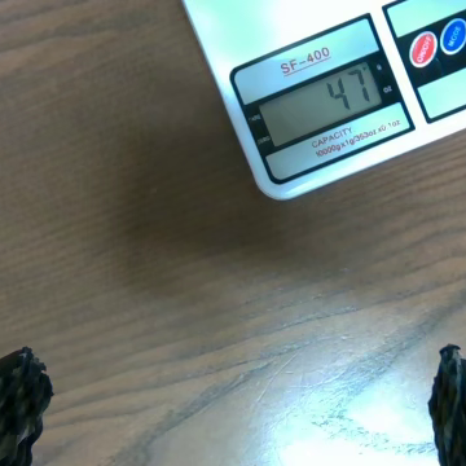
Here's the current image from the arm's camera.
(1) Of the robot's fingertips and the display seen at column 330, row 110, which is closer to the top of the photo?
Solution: the display seen at column 330, row 110
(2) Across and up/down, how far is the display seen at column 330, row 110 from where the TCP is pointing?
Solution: right 0.040 m, up 0.039 m
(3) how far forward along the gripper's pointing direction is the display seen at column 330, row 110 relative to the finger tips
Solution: approx. 0.119 m
